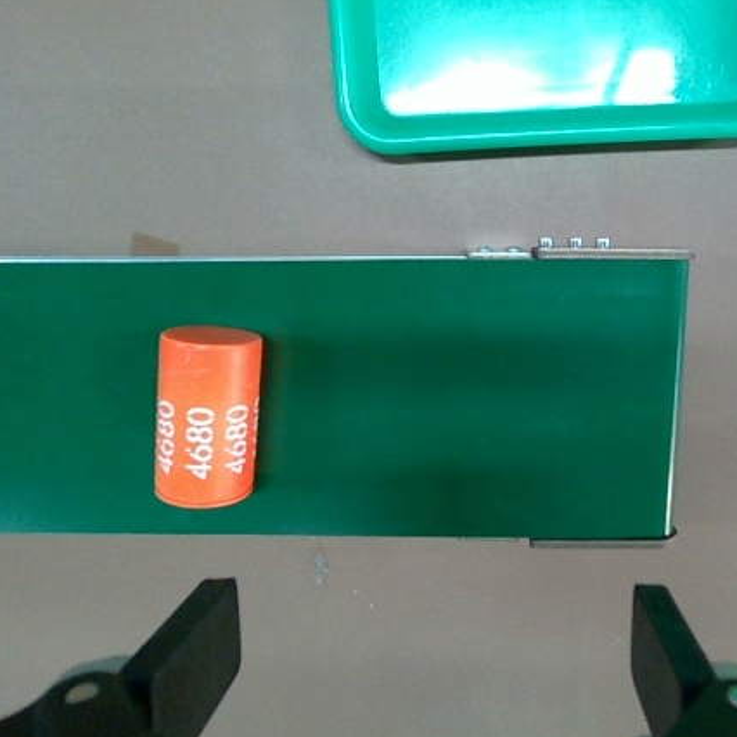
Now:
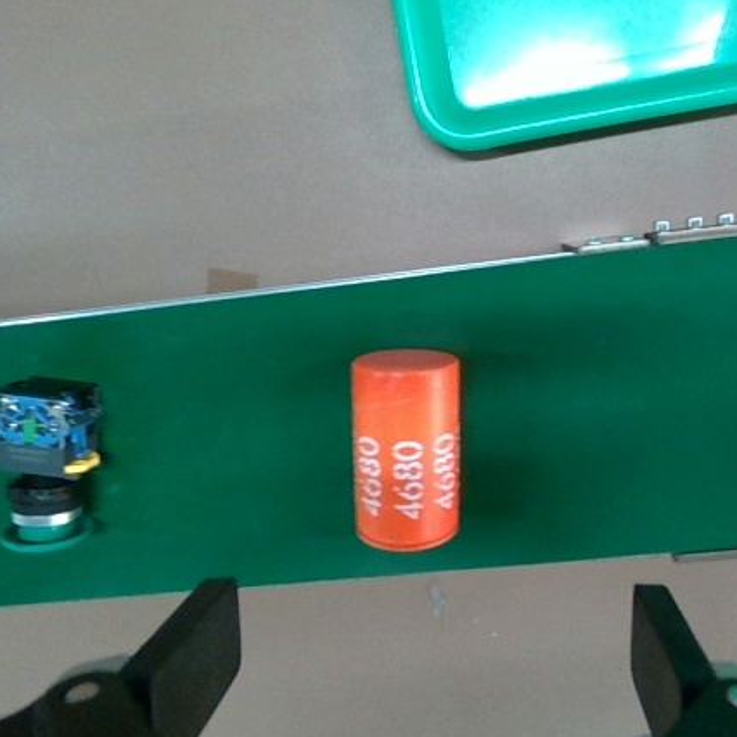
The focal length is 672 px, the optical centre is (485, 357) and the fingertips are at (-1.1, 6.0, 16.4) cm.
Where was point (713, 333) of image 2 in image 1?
[577, 342]
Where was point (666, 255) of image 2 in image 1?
[541, 268]
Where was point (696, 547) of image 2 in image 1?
[546, 532]
